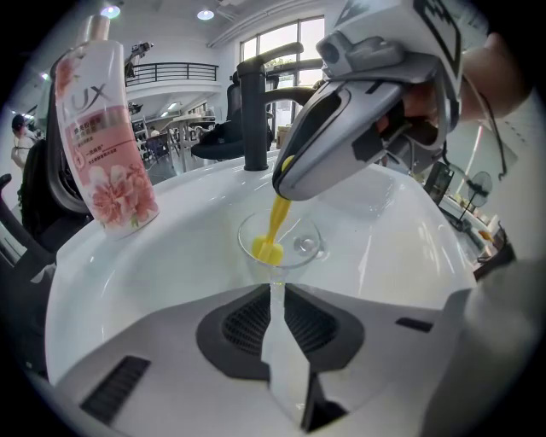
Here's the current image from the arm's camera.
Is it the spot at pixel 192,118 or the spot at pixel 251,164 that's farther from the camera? the spot at pixel 192,118
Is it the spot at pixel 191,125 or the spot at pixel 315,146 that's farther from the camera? the spot at pixel 191,125
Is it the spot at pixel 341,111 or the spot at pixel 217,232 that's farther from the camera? the spot at pixel 217,232
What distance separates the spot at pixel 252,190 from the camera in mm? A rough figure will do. 173 millimetres
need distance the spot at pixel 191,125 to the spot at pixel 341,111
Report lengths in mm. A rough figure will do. 1197 millimetres
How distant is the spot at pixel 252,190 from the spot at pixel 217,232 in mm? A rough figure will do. 77 millimetres
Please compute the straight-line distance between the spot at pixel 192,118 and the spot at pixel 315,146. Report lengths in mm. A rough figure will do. 1975 millimetres
